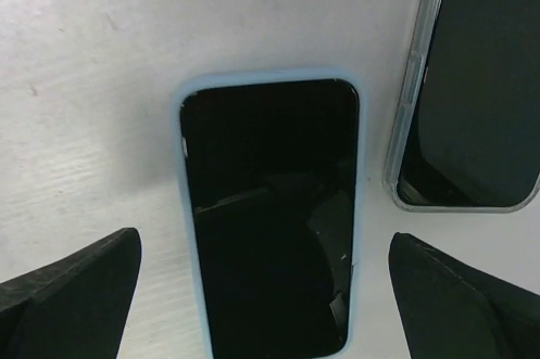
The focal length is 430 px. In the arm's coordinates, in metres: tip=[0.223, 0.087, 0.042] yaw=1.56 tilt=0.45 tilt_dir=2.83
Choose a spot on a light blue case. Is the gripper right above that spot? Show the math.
Light blue case: at (200, 84)
Going straight down, the gripper lands at: (255, 198)
Error right in the image ≈ -0.020 m
Error up in the image ≈ 0.047 m
Image right, in the arm's axes = (cos(yaw), sin(yaw)) = (cos(1.56), sin(1.56)) = (0.011, 1.000)
Image up, in the arm's axes = (-sin(yaw), cos(yaw)) = (-1.000, 0.011)
Move = error right × image right + error up × image up = -0.020 × (0.011, 1.000) + 0.047 × (-1.000, 0.011) = (-0.047, -0.019) m
Goal = tip + move = (0.223, 0.087) + (-0.047, -0.019) = (0.176, 0.068) m
Distance to move = √((-0.047)² + (-0.019)²) = 0.051 m
Lined up (within 0.02 m)? 0.051 ≥ 0.02, so no
